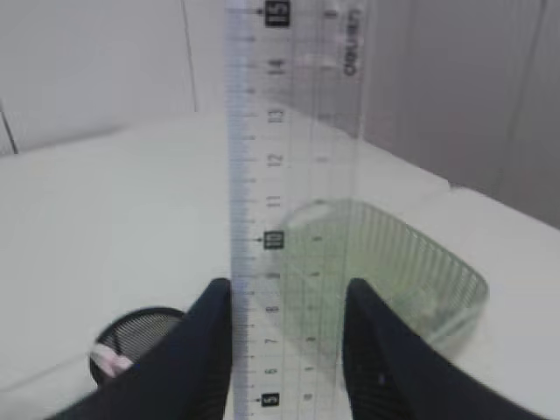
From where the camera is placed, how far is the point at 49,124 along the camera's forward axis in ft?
2.90

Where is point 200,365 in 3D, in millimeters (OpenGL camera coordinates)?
(-14, -31, -79)

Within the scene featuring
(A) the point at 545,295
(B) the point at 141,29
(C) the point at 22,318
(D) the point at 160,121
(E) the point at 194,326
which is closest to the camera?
(E) the point at 194,326

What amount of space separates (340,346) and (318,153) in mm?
61

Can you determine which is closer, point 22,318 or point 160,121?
point 22,318

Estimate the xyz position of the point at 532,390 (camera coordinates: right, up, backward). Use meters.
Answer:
(0.241, -0.186, -0.414)

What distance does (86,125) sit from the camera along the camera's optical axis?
92.4 cm

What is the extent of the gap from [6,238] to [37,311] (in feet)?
0.59

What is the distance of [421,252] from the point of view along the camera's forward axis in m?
0.50

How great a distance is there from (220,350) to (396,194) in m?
0.67

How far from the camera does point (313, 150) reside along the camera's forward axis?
105mm

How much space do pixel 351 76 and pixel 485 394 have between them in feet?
0.22

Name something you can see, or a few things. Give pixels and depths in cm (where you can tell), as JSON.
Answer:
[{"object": "clear ruler", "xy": [294, 174]}, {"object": "green basket", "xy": [394, 262], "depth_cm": 51.9}, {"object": "black mesh pen holder", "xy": [132, 341]}]

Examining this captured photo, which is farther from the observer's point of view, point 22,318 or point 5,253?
point 5,253

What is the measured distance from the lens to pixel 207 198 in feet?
2.35

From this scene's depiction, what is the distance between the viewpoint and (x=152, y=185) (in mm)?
753

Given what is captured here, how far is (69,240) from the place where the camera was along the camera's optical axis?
0.61m

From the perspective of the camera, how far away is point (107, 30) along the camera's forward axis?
0.86 m
